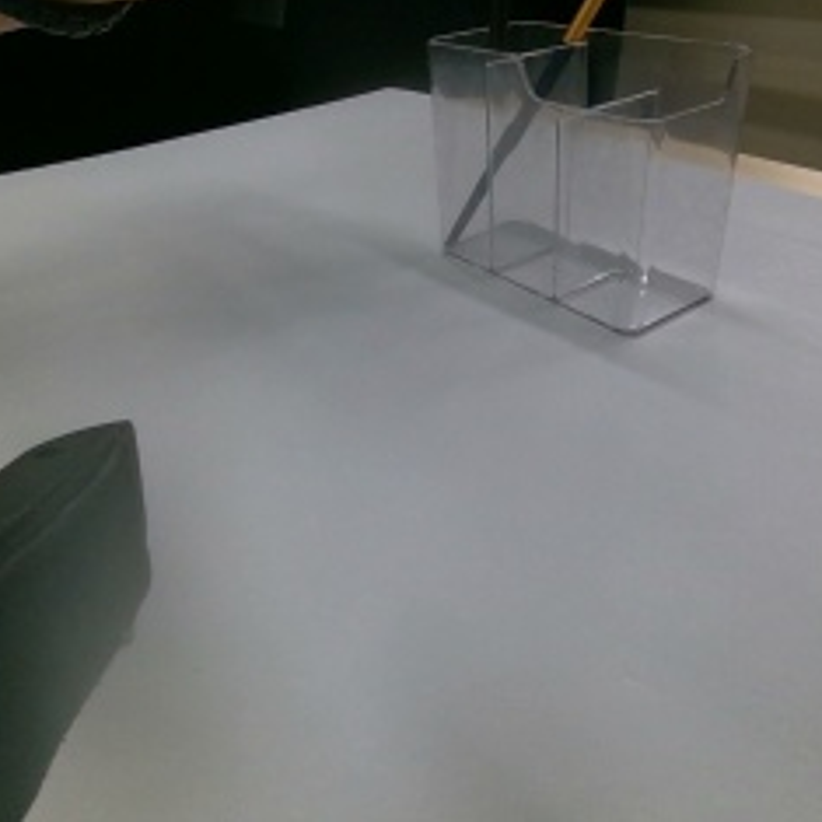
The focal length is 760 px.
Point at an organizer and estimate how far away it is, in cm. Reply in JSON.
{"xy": [585, 131], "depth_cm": 28.0}
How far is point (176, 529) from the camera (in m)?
0.231
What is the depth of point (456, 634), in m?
0.192
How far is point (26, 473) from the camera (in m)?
0.076
